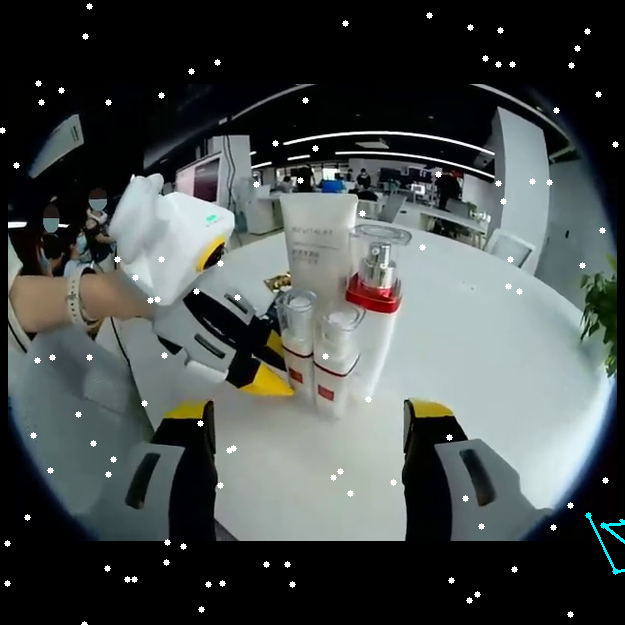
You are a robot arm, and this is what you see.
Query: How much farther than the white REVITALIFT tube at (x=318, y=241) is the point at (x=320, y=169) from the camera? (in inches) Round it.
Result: approx. 157in
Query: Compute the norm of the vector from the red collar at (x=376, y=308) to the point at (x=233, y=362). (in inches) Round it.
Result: approx. 4in
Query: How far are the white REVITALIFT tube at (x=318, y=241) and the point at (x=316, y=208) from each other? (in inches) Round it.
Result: approx. 1in
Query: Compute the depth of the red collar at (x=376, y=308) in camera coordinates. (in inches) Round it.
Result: approx. 5in
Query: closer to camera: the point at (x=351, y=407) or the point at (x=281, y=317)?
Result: the point at (x=281, y=317)
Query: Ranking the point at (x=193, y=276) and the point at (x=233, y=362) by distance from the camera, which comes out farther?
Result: the point at (x=233, y=362)
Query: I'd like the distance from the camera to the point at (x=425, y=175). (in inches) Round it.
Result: approx. 124in
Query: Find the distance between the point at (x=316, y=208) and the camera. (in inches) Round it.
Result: approx. 5in
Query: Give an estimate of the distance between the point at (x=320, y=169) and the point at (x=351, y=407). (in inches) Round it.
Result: approx. 213in
